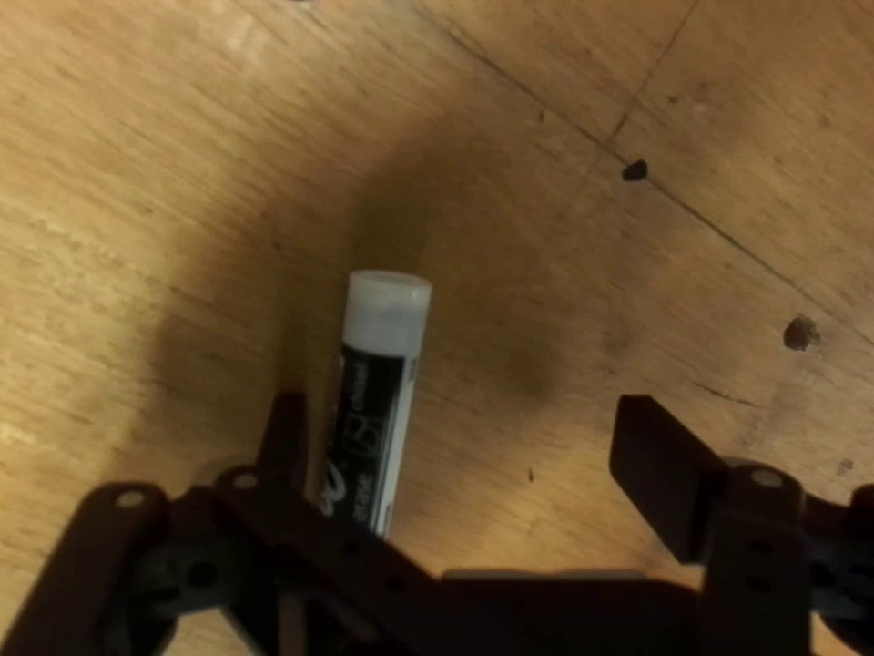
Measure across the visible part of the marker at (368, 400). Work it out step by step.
True size ≈ 1.6 cm
Endpoints: (338, 395), (409, 408)
Size in the image = sqrt((409 - 338)^2 + (408 - 395)^2) = 72 px
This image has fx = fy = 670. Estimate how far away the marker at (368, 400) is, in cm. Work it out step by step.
Depth = focal length * true size / size in the image = 670 * 1.6 / 72 = 14.9 cm
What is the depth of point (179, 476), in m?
0.155
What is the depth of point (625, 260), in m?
0.164
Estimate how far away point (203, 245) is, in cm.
14.2
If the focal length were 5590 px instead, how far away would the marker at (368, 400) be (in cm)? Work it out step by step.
Depth = focal length * true size / size in the image = 5590 * 1.6 / 72 = 124.2 cm
